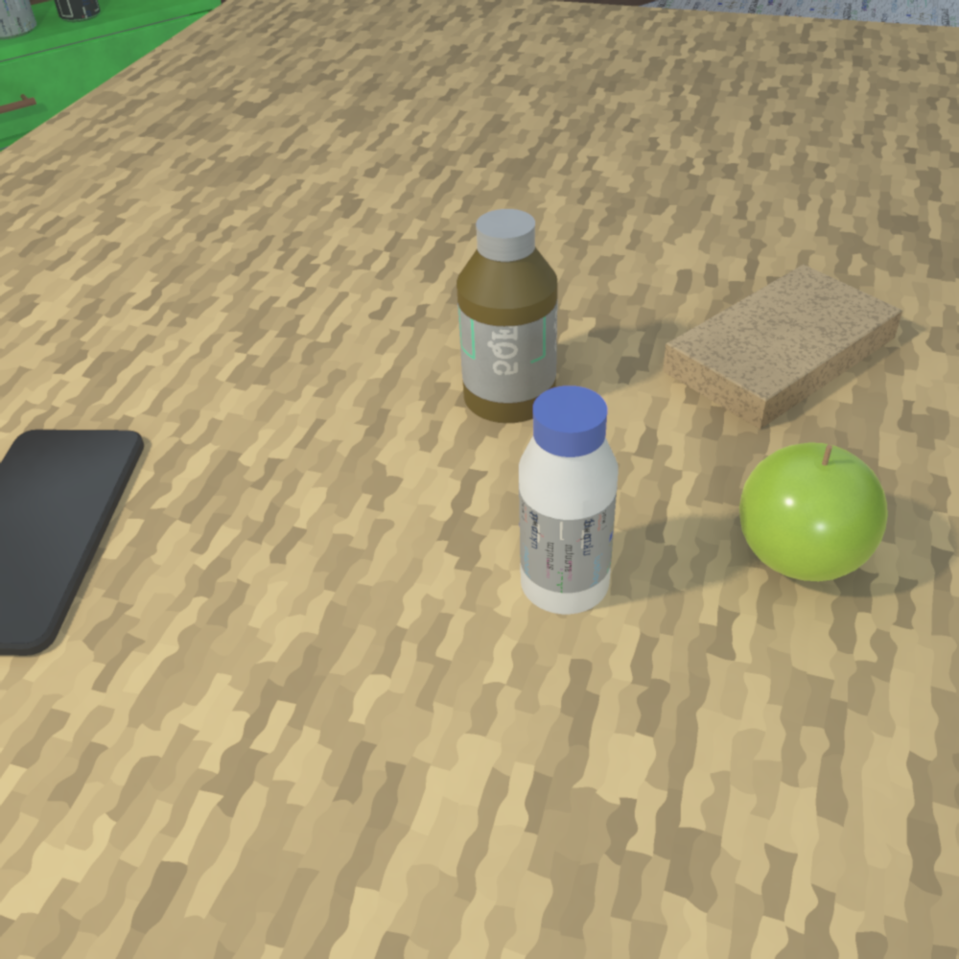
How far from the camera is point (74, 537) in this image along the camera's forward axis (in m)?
0.488

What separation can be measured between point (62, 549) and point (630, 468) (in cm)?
29.1

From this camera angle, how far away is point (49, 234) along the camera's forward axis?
2.406 ft

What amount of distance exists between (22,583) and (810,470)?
0.369 metres

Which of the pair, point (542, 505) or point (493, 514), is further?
point (493, 514)

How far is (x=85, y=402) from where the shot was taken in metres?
0.582

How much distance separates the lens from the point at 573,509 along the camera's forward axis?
0.405m

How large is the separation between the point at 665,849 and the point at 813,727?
0.278ft

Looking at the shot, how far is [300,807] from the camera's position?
1.266 ft

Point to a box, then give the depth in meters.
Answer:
(781, 344), 0.561 meters

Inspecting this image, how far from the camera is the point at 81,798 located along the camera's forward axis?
0.393 meters

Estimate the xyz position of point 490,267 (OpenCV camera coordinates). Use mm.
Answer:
(6, -108, 498)

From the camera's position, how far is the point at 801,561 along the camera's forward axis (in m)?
0.431

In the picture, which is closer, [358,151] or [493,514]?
[493,514]

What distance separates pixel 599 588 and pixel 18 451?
1.076ft

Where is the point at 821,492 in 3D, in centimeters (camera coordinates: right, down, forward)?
(14.7, 0.6, 42.3)

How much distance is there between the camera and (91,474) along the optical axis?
522 millimetres

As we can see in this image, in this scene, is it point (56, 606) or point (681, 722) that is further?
point (56, 606)
